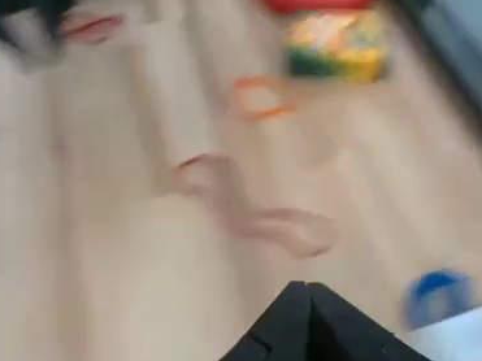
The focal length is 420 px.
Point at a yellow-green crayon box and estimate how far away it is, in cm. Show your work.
Pixel: (337, 43)
Edge pixels: (286, 46), (387, 46)
Size in the image = 387 - 286 = 101 px
Real size ≈ 10.5 cm
Depth = focal length · real size / size in the image = 420 · 10.5 / 101 = 43.7 cm
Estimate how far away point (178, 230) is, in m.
0.342
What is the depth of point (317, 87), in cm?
43.3
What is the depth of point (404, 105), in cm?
42.8
